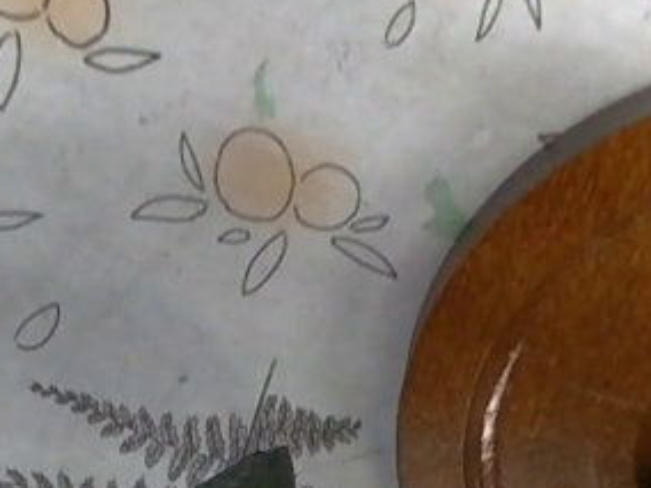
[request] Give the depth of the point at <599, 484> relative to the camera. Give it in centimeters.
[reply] about 13.8 centimeters
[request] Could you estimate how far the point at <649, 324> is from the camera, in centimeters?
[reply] about 12.7 centimeters
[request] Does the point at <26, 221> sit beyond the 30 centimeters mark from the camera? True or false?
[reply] false
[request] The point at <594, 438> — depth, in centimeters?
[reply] about 13.5 centimeters
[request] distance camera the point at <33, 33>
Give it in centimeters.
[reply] about 13.7 centimeters
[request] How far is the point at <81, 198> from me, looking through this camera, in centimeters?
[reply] about 14.4 centimeters
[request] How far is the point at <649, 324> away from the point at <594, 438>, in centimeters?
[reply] about 1.9 centimeters
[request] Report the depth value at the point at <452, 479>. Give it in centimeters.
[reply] about 13.9 centimeters
